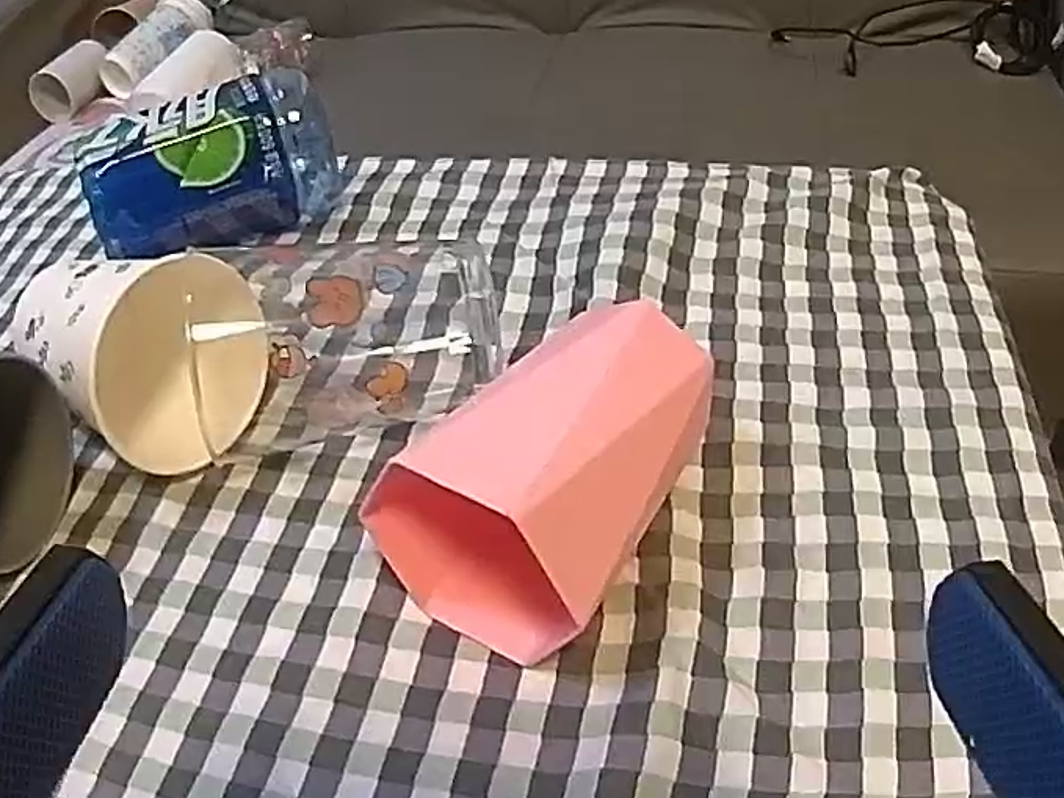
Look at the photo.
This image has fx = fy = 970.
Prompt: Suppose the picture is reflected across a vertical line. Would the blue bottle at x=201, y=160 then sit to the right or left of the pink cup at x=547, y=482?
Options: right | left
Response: right

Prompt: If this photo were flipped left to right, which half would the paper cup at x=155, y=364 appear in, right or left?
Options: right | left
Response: right

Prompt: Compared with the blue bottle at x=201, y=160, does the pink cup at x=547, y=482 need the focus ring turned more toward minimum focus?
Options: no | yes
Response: yes

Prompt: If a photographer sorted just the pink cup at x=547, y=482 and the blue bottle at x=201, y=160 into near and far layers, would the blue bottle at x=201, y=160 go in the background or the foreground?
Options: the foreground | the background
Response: the background

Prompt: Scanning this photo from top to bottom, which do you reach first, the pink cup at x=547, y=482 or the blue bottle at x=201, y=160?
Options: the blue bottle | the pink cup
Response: the blue bottle

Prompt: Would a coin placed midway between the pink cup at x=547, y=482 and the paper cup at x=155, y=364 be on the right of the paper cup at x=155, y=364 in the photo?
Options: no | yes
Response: yes

